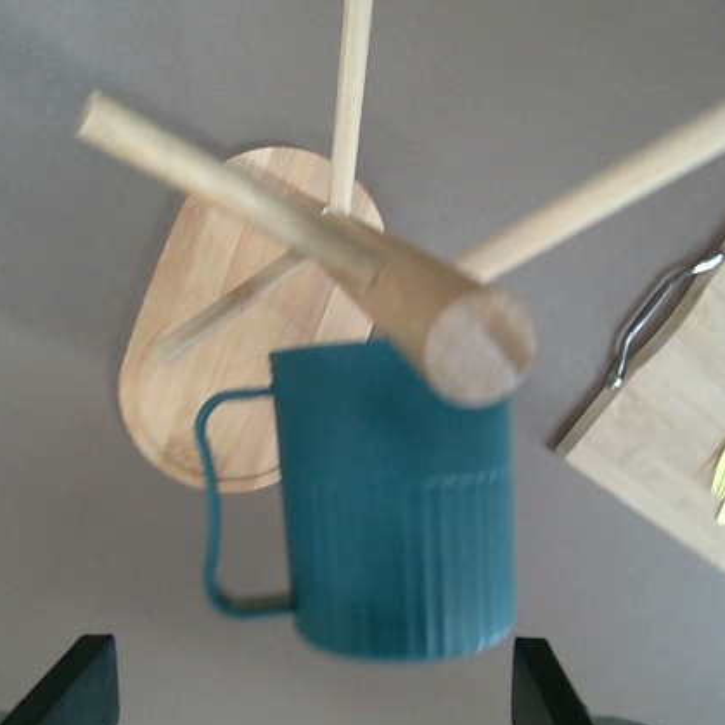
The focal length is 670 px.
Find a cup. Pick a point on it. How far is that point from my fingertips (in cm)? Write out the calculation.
Where the fingertips would meet: at (314, 676), depth ≈ 16.4 cm
Cup: at (395, 474), depth ≈ 18.4 cm
Ahead = object depth - fingertip depth = 18.4 - 16.4 = 2.0 cm
Right of the fingertips ≈ 2.1 cm
Down from the fingertips ≈ -4.8 cm
Straight-line distance = √(ahead² + right² + down²) = √(2.0² + 2.1² + (-4.8)²) = 5.6 cm
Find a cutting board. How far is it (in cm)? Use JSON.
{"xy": [649, 440], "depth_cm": 49.5}
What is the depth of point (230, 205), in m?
0.150
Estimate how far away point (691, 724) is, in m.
0.659
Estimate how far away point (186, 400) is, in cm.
41.7
